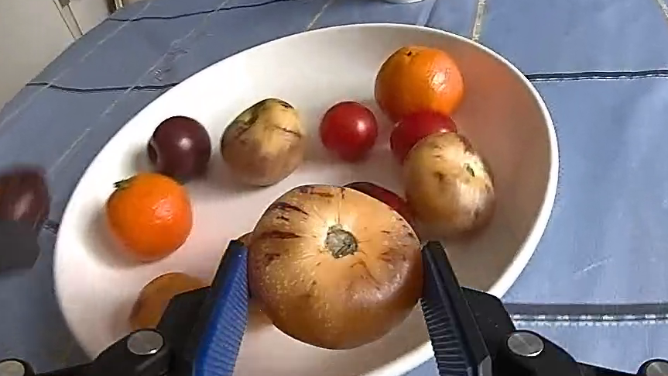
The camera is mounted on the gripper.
Operator: Check whether the width of the tan round fruit seen at (336,277) is under 0.03 meters.
1: No
2: Yes
Robot: 1: No
Operator: Which of the two, the red fruit seen at (349,126) or the tan round fruit seen at (336,277), is further from the camera?
1: the tan round fruit
2: the red fruit
Robot: 2: the red fruit
Operator: Ignore everything else; how wide is the red fruit seen at (349,126) (metres)?
Robot: 0.030 meters
Operator: At what distance from the camera does the white bowl seen at (315,70) appear?
1: 0.555 meters
2: 1.626 meters
3: 0.950 meters
4: 0.325 meters
Robot: 4: 0.325 meters
Operator: What is the true 3D distance from the red fruit seen at (349,126) to the orange fruit seen at (418,77)?
1: 0.020 meters
2: 0.004 meters
3: 0.009 meters
4: 0.043 meters
Robot: 4: 0.043 meters
